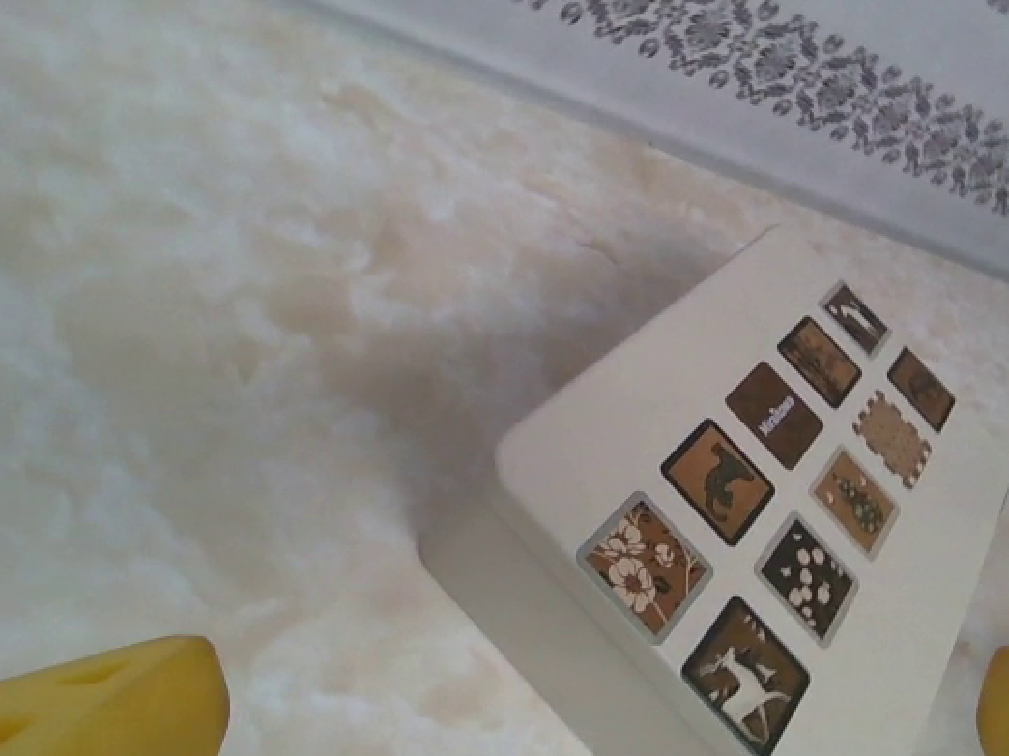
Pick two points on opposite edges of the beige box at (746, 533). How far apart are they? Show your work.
Physical size ≈ 17.6 cm
Endpoints: (595, 366), (921, 727)
Size in the image = √((921 − 595)² + (727 − 366)²) = 486 px
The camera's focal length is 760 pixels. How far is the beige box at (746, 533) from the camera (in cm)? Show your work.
Distance = focal length × physical size / size in the image = 760 × 17.6 / 486 = 27.5 cm
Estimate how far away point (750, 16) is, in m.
0.509
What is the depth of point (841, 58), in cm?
54.5
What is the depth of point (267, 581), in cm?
27.1
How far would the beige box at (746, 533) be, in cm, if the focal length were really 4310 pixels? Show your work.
Distance = focal length × physical size / size in the image = 4310 × 17.6 / 486 = 156.1 cm
